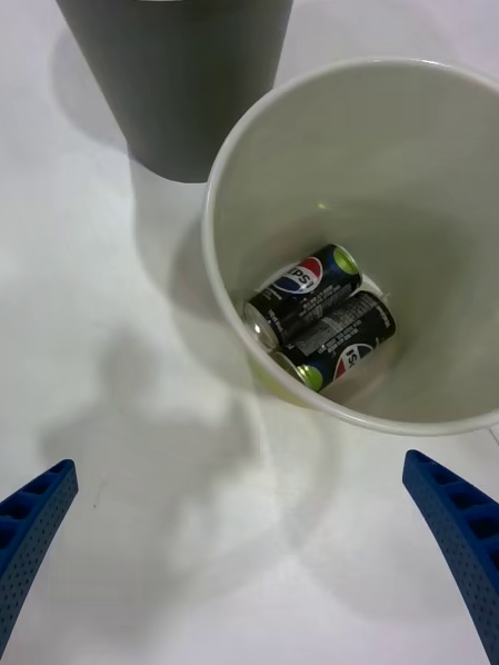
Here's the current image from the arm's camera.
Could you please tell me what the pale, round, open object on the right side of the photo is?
A bin
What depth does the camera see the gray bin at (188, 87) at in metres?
approximately 0.335 meters
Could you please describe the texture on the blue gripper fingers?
The blue fingers have small dots on their surface and ribbed openings along their structure.
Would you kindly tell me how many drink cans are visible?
Two cans
